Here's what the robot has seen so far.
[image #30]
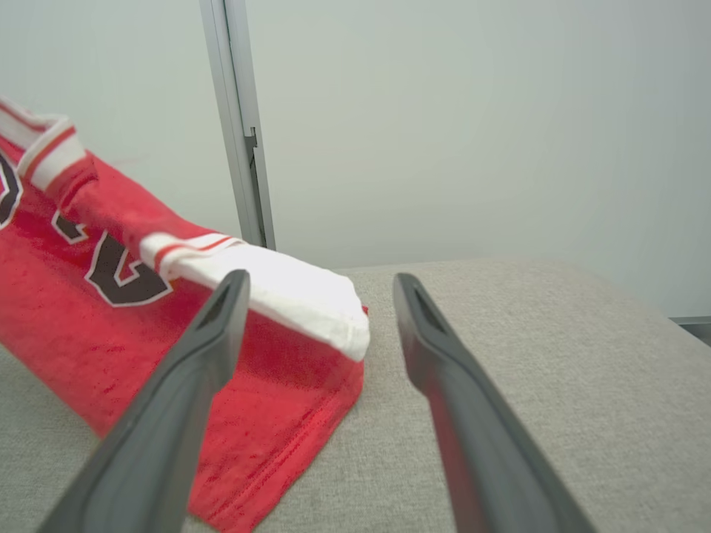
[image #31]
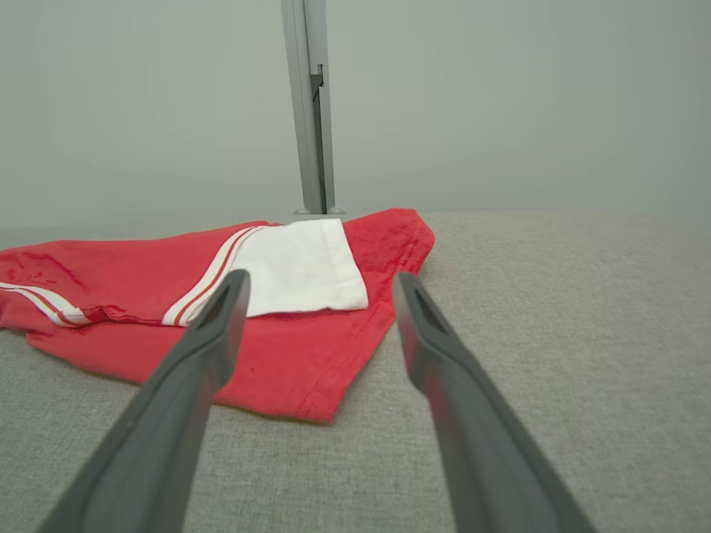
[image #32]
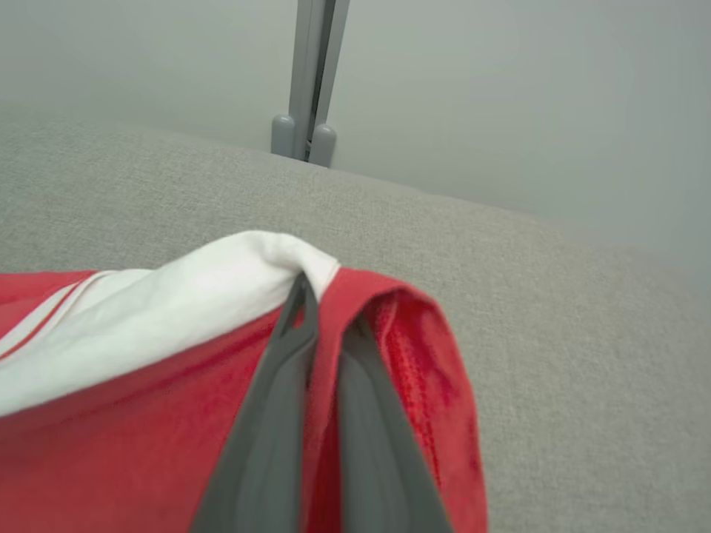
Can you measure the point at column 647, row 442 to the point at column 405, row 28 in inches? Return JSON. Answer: {"estimate_in": 20}
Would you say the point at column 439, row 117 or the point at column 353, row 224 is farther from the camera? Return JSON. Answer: {"estimate": "point at column 439, row 117"}
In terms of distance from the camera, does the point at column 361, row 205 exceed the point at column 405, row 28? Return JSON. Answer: {"estimate": false}
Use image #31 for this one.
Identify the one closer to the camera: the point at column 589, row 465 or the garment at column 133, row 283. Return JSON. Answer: {"estimate": "point at column 589, row 465"}
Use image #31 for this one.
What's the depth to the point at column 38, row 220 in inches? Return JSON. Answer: {"estimate_in": 31}
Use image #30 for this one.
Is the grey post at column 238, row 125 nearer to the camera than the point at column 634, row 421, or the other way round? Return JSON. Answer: {"estimate": "point at column 634, row 421"}
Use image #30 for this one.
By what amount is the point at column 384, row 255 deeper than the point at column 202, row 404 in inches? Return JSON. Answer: {"estimate_in": 26}
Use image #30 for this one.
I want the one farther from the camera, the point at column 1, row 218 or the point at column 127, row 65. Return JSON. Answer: {"estimate": "point at column 127, row 65"}
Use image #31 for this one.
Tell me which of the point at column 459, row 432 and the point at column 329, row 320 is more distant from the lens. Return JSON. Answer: {"estimate": "point at column 329, row 320"}
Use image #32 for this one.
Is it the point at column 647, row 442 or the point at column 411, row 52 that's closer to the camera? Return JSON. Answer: {"estimate": "point at column 647, row 442"}
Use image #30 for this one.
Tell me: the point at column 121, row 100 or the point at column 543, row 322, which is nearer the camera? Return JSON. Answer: {"estimate": "point at column 543, row 322"}
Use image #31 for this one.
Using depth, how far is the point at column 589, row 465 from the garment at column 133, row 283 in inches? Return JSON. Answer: {"estimate_in": 12}
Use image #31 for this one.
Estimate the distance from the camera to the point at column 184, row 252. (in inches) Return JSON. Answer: {"estimate_in": 11}
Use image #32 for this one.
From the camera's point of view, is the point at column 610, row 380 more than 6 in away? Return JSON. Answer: {"estimate": true}
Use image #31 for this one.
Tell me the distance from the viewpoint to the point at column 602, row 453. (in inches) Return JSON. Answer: {"estimate_in": 7}
